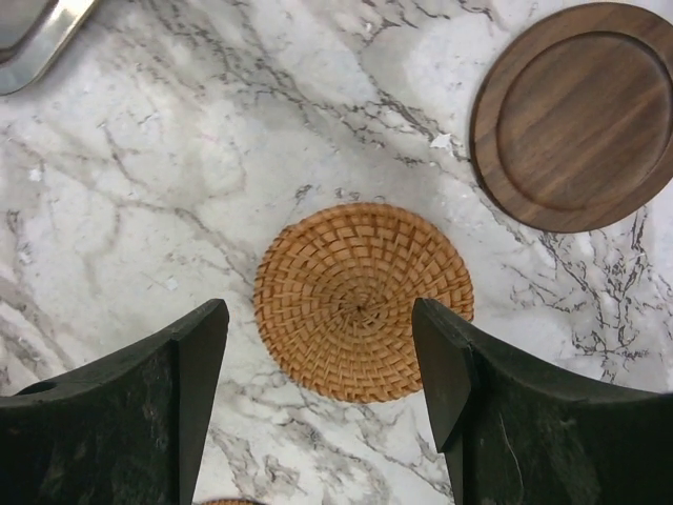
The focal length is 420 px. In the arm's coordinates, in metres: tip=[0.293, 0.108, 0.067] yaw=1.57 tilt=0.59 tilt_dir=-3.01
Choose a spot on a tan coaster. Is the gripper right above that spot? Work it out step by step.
Tan coaster: pixel (342, 276)
Spot straight below the gripper: (330, 263)
Offset right in the image ≈ 0.006 m
Offset up in the image ≈ -0.007 m
Image right, in the arm's axes = (cos(yaw), sin(yaw)) = (cos(1.57), sin(1.57)) = (0.001, 1.000)
Image up, in the arm's axes = (-sin(yaw), cos(yaw)) = (-1.000, 0.001)
Move = offset right * image right + offset up * image up = 0.006 * (0.001, 1.000) + (-0.007) * (-1.000, 0.001) = (0.007, 0.006) m
Goal = tip + move = (0.293, 0.108) + (0.007, 0.006) = (0.300, 0.114) m
Distance to move = sqrt(0.007^2 + 0.006^2) = 0.009 m
Lined up (within 0.02 m)? 0.009 < 0.02, so yes
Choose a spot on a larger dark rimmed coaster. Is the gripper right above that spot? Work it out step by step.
Larger dark rimmed coaster: pixel (571, 144)
Spot straight below the gripper: (330, 263)
Offset right in the image ≈ 0.101 m
Offset up in the image ≈ 0.054 m
Image right, in the arm's axes = (cos(yaw), sin(yaw)) = (cos(1.57), sin(1.57)) = (0.001, 1.000)
Image up, in the arm's axes = (-sin(yaw), cos(yaw)) = (-1.000, 0.001)
Move = offset right * image right + offset up * image up = 0.101 * (0.001, 1.000) + 0.054 * (-1.000, 0.001) = (-0.054, 0.101) m
Goal = tip + move = (0.293, 0.108) + (-0.054, 0.101) = (0.239, 0.209) m
Distance to move = sqrt((-0.054)^2 + 0.101^2) = 0.115 m
Lined up (within 0.02 m)? 0.115 >= 0.02, so no
